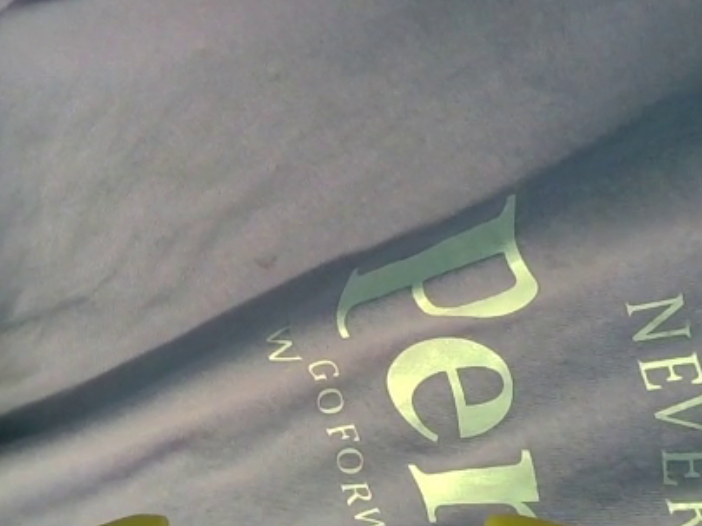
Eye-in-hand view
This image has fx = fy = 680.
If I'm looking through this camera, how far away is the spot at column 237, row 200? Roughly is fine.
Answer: about 19 cm
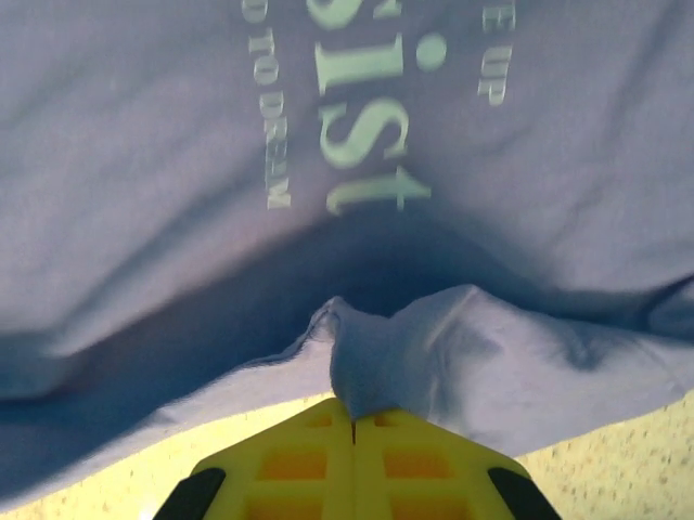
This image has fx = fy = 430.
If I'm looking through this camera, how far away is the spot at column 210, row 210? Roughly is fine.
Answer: about 17 cm
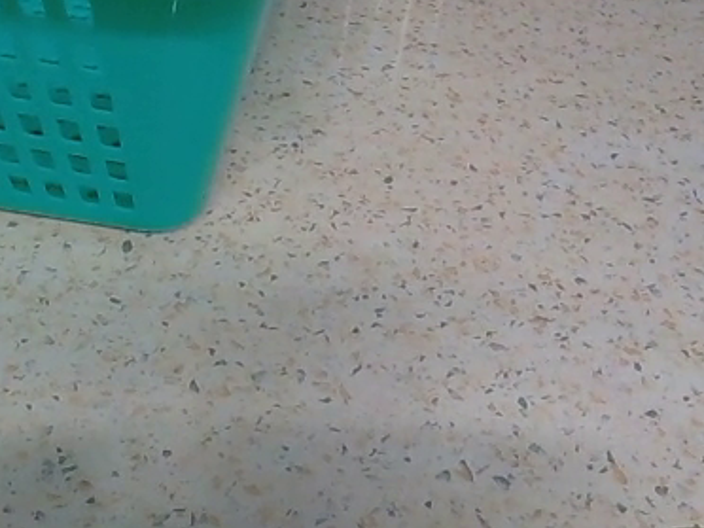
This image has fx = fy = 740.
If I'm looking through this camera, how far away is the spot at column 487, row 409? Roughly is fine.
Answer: about 20 cm
